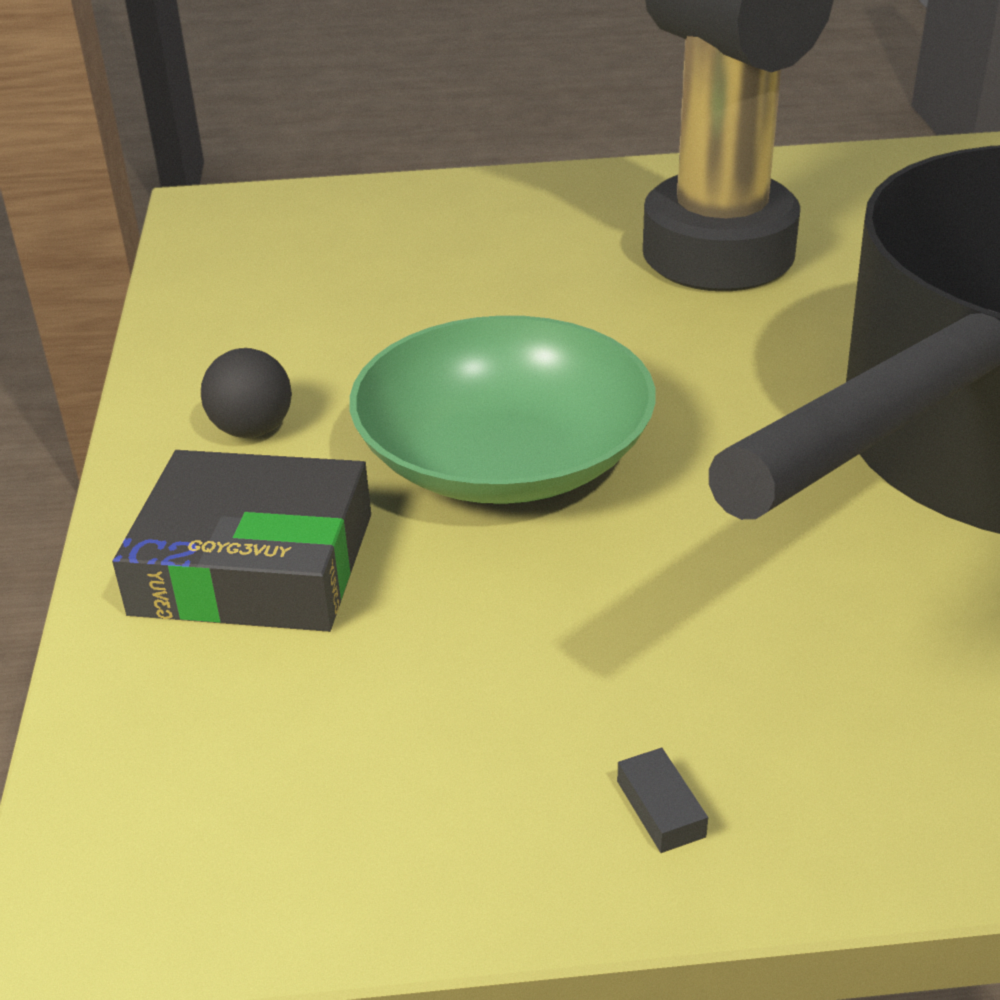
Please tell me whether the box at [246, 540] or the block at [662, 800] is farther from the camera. The box
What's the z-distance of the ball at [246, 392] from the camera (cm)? Roughly 59 cm
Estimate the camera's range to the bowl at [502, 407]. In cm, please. Roughly 62 cm
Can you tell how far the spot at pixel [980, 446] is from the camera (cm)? Roughly 53 cm
